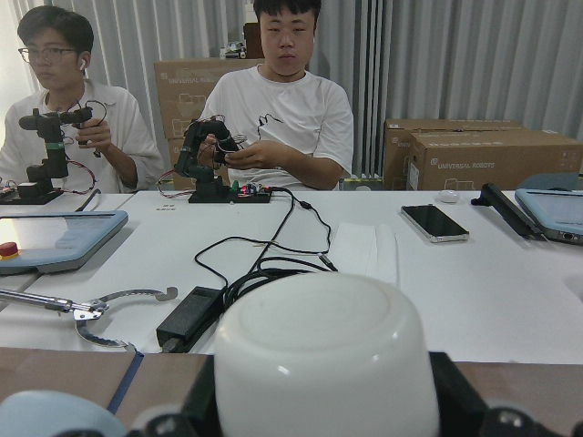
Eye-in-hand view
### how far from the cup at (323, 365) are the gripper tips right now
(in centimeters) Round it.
~6cm

